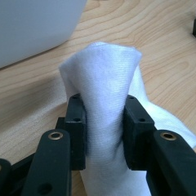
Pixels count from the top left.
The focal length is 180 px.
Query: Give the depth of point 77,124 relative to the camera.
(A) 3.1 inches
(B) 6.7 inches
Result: (A)
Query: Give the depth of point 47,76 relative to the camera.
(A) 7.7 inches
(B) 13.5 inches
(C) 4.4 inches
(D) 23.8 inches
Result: (A)
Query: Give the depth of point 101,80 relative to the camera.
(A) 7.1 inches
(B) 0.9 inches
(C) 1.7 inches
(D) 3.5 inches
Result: (D)
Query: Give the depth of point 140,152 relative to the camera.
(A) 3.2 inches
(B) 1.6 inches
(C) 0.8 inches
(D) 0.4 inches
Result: (A)
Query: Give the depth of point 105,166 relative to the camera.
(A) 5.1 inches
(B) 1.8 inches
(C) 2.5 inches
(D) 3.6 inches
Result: (D)
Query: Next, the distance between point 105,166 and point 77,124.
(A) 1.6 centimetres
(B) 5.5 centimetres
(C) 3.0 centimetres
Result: (C)
